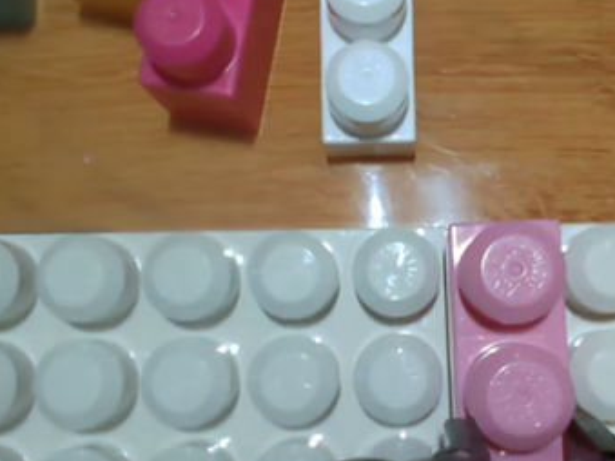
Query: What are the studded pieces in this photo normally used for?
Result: Building toy models
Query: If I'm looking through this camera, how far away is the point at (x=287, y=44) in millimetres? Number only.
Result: 299
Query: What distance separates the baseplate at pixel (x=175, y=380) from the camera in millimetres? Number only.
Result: 247
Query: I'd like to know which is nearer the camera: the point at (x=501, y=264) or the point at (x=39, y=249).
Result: point at (x=501, y=264)
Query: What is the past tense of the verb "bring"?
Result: Brought
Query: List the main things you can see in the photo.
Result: Pink bricks, white brick, white studded base, wooden surface
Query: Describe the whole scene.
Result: A large white studded piece lies along the bottom of the view, with a light pink brick on its right side. Behind it, a bright pink brick and a narrow white brick sit on a wood-grain surface. Parts of other blurry objects show at the top left, and dark tips show at the bottom edge.
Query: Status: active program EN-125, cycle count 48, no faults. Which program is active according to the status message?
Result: The active program is EN-125.
